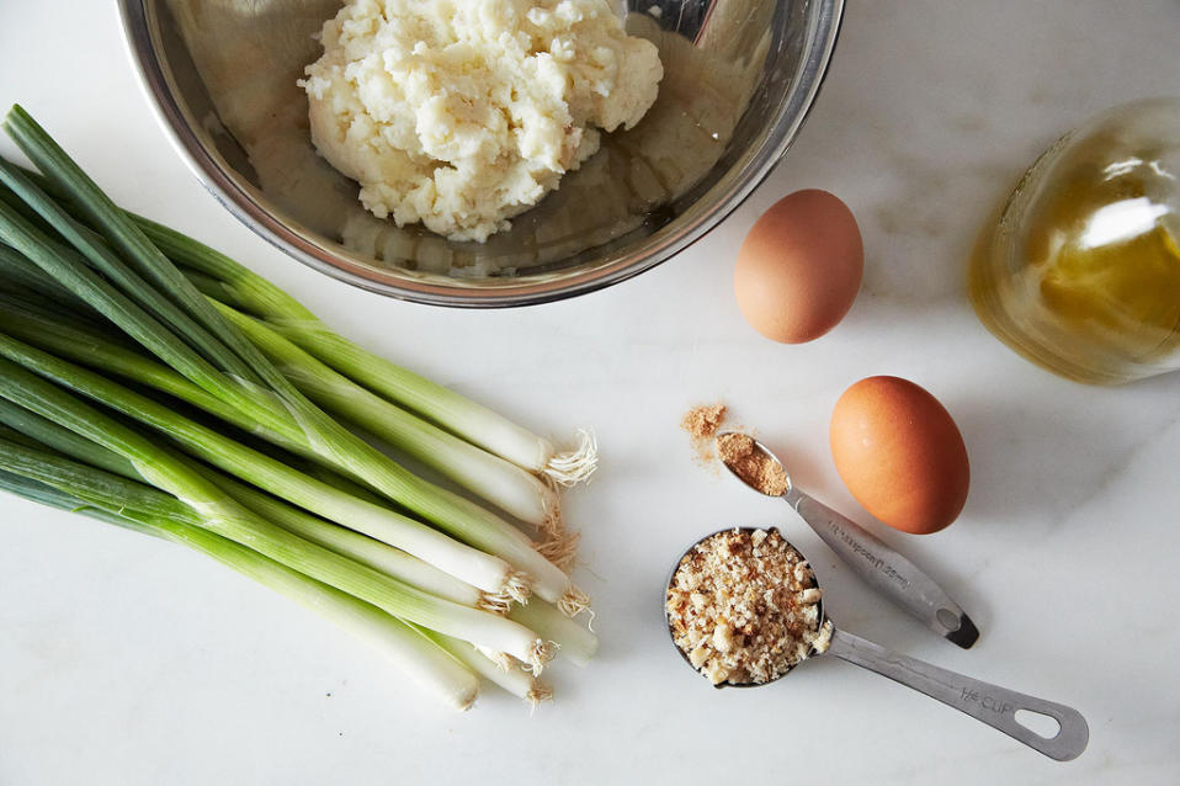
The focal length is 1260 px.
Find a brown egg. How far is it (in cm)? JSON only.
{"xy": [899, 453], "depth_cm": 42.0}
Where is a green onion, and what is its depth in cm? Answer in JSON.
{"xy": [378, 367], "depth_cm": 43.9}
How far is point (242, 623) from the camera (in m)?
0.447
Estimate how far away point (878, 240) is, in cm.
45.9
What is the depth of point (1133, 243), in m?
0.408
